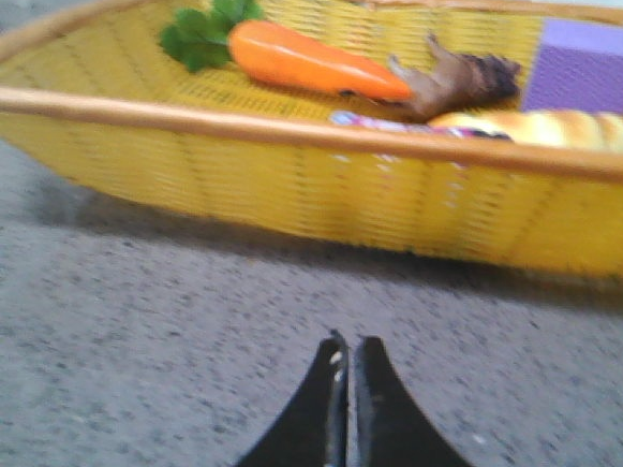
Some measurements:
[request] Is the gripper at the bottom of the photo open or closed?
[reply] The gripper is closed.
[request] Who is nearer to the camera, the yellow basket at (x=321, y=185) or the purple block at (x=583, y=67)? Reply in plain English.
[reply] The yellow basket at (x=321, y=185) and the purple block at (x=583, y=67) differ in depth, and the closer of them is the yellow basket.
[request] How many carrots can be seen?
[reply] One carrot
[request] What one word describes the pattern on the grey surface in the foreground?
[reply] Speckled
